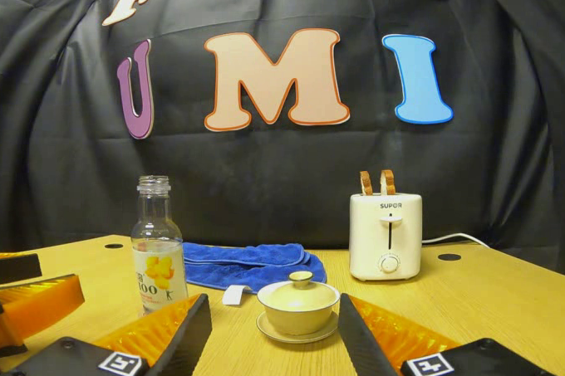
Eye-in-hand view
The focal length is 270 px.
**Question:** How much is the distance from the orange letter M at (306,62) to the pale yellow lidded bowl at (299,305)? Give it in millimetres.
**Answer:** 647

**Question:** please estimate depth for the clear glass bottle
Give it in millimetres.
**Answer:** 268

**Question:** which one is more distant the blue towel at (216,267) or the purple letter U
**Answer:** purple letter U

